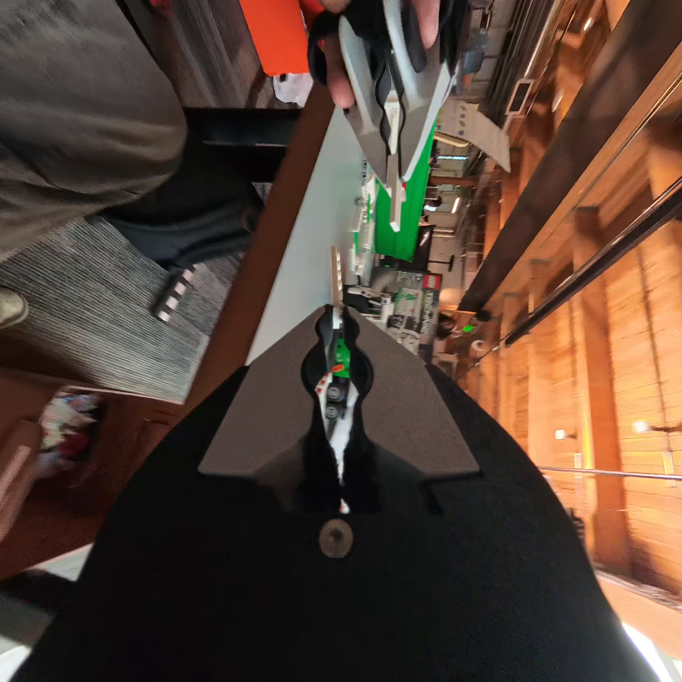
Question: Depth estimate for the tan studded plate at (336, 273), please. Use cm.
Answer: 14.6 cm

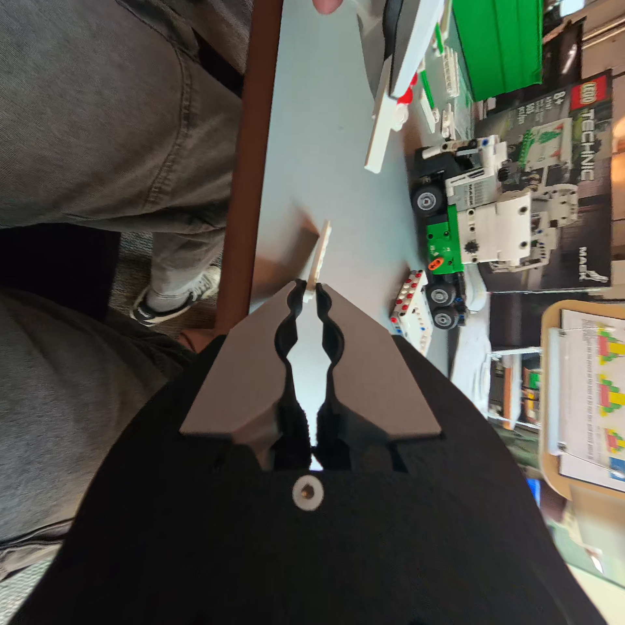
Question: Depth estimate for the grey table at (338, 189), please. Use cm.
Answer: 18.5 cm

